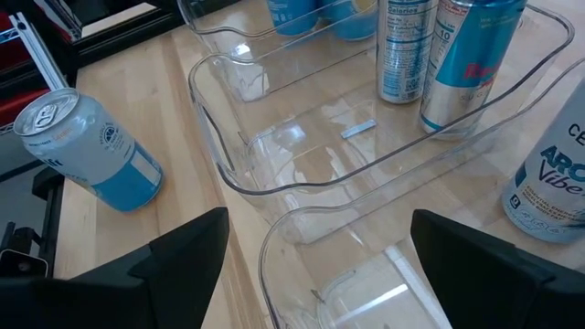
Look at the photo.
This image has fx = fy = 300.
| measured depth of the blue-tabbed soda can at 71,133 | 24 cm |
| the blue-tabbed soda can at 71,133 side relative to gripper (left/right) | Left |
